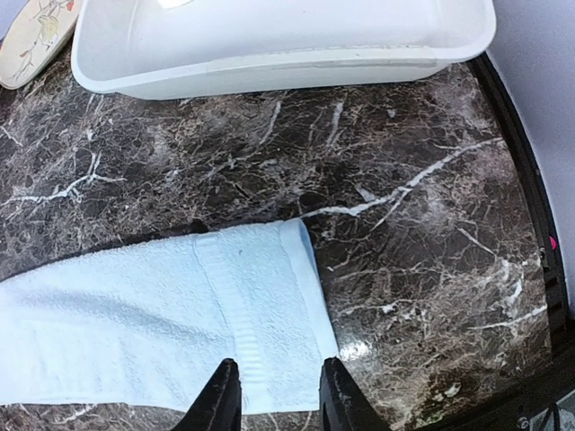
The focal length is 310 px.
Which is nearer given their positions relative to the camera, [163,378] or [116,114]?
[163,378]

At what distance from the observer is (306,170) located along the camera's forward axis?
0.818ft

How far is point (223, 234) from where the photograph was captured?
24.2 centimetres

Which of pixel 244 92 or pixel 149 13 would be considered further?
pixel 149 13

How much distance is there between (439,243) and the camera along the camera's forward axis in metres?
0.231

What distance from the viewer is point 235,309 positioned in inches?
9.67

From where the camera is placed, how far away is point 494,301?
0.220m

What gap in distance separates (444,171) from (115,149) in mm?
309

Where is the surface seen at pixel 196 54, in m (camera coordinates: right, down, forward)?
(-0.081, -0.159, 0.266)

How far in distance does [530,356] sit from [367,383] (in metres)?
0.171

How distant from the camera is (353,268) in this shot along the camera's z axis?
0.239 metres

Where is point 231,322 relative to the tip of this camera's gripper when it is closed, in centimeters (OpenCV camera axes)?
(-4.1, 3.8, 15.3)

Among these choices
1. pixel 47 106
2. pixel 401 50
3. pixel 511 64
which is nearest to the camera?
pixel 401 50

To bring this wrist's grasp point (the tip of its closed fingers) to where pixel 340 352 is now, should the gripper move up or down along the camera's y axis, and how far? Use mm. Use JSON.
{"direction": "down", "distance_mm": 61}

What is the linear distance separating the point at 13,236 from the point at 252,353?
33.2 cm

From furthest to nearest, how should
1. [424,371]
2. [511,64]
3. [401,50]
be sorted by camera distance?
[511,64], [424,371], [401,50]

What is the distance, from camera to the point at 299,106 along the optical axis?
254mm

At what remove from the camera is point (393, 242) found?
23.6 centimetres

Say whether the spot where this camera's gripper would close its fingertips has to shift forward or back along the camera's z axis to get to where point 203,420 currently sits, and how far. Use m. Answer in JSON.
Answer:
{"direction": "back", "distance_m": 0.035}

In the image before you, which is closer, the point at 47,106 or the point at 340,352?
the point at 340,352

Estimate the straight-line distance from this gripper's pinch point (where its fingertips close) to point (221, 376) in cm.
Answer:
2.3

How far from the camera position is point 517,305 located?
0.707ft

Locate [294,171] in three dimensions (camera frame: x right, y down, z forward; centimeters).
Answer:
(1.2, -3.6, 25.1)

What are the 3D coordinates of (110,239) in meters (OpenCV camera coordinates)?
(-0.167, 0.023, 0.272)

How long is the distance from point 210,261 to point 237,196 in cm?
5.9

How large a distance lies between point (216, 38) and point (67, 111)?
19.6cm

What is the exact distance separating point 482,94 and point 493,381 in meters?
0.271
